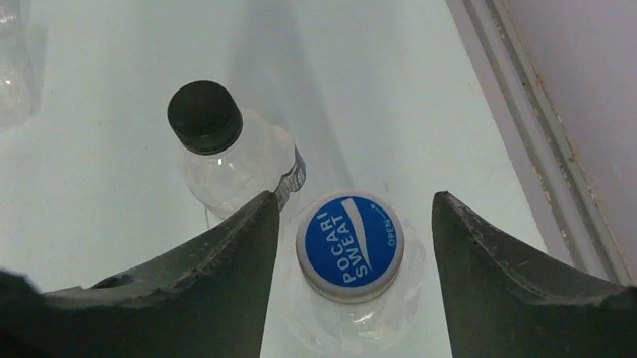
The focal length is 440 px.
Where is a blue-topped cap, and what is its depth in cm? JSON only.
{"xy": [351, 232], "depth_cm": 11.6}
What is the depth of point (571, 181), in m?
0.387
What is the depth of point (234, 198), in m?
0.234
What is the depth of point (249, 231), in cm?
11.0
